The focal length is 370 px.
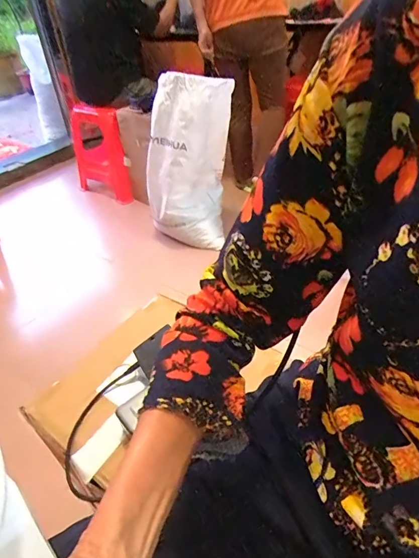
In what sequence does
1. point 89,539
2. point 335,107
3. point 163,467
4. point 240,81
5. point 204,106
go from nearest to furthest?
1. point 89,539
2. point 335,107
3. point 163,467
4. point 204,106
5. point 240,81

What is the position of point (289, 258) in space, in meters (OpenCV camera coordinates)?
(0.064, -0.017, 0.291)

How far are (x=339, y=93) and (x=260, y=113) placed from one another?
1.972 m

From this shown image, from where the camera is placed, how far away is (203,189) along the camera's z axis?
1.543 m

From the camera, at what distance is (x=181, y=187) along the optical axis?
148.0 centimetres

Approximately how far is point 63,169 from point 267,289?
98.88 inches

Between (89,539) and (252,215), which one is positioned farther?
(252,215)

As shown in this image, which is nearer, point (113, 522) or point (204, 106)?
point (113, 522)

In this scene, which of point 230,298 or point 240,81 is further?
point 240,81

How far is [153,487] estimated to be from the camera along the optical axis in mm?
234

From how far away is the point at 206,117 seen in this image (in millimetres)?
1370

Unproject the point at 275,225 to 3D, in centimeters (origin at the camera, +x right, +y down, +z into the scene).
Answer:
(5.0, -4.1, 28.2)

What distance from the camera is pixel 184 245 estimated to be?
68.86 inches

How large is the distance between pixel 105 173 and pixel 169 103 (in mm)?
939

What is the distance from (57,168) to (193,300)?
246.4 centimetres

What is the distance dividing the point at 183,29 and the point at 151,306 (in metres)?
1.978

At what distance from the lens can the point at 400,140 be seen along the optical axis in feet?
0.663

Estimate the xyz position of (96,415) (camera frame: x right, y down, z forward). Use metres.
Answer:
(-0.180, 0.217, 0.581)

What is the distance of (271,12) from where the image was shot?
62.95 inches

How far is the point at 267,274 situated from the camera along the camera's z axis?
303 millimetres

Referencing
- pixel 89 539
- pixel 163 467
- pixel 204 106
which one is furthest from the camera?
pixel 204 106

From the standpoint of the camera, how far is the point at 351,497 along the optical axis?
0.296 m

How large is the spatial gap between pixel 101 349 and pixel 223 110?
111.7 centimetres
